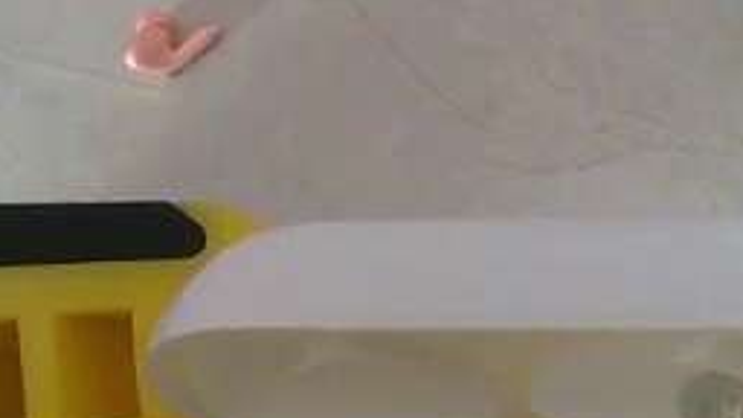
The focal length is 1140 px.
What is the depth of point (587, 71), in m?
0.324
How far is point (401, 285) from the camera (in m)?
0.083
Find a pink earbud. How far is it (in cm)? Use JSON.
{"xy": [155, 53], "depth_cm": 38.4}
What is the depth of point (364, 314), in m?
0.083
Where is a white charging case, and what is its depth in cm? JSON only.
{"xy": [709, 349], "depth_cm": 8.3}
